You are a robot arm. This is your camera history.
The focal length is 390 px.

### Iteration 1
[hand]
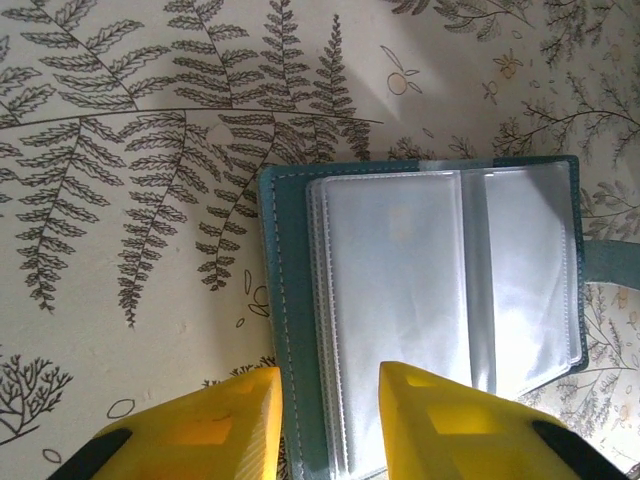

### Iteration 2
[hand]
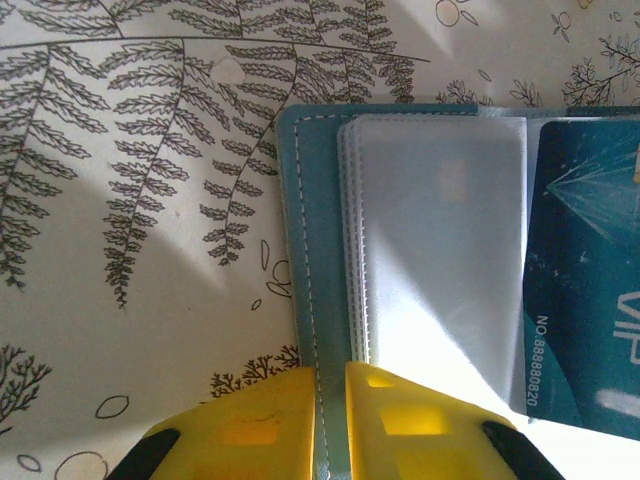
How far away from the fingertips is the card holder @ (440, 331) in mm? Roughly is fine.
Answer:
32 millimeters from the fingertips.
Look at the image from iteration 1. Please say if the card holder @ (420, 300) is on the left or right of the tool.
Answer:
Right, that's it.
